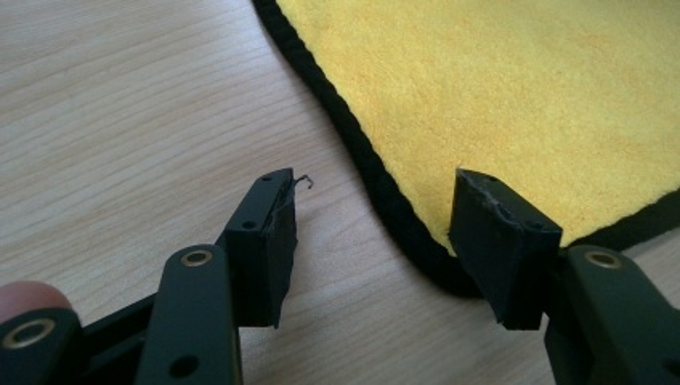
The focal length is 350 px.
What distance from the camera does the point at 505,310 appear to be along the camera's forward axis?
0.233 ft

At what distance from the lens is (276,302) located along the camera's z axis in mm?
76

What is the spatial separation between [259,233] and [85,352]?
34 mm

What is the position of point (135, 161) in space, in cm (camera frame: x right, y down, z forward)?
(-7.3, -1.1, 12.4)

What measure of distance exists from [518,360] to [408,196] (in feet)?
0.185

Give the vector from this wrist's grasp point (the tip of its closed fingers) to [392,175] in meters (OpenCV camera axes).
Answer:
(0.008, -0.012, 0.009)

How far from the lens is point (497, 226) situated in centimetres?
7.4

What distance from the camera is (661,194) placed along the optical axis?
0.389 ft

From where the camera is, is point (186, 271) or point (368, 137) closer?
point (186, 271)

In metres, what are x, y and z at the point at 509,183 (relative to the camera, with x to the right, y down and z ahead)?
(0.058, -0.003, 0.118)

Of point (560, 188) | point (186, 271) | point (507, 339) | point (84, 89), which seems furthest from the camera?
point (84, 89)

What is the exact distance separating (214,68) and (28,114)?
0.072m

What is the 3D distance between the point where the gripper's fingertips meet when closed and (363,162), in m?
0.020

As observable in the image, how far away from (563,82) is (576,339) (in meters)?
0.122

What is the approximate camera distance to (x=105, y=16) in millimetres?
162

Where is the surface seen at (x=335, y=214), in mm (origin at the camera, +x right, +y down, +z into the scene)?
(-1, 7, 114)

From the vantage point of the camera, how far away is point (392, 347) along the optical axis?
95 millimetres

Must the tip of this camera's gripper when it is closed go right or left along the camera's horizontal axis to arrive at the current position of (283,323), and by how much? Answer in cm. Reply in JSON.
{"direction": "left", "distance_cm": 2.6}

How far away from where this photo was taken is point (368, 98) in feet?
0.455

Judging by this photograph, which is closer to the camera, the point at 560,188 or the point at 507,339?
the point at 507,339

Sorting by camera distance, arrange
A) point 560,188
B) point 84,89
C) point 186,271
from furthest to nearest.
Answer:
point 84,89
point 560,188
point 186,271

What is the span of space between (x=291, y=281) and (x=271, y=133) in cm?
5.6

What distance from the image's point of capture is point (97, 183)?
0.119m

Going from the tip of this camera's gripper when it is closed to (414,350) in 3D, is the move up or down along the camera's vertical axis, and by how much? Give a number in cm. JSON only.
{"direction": "down", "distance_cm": 3.7}

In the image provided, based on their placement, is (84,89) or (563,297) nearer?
(563,297)

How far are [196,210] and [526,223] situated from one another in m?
0.096

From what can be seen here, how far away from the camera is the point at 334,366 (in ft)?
0.304
